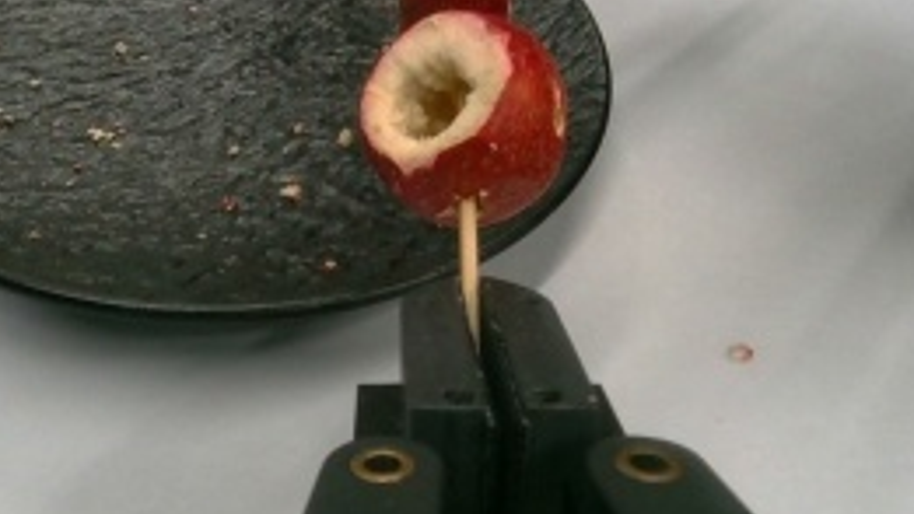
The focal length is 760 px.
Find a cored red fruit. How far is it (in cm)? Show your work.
Location: (460, 99)
Opposite edges: (362, 118), (565, 118)
Size in pixels = 565 - 362 = 203 px
Actual size ≈ 2.7 cm
Distance from the camera = focal length · actual size / size in pixels = 760 · 2.7 / 203 = 10.1 cm
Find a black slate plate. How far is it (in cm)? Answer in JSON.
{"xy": [89, 61], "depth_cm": 21.1}
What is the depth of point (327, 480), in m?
0.07
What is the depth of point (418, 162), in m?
0.10
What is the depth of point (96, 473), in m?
0.15
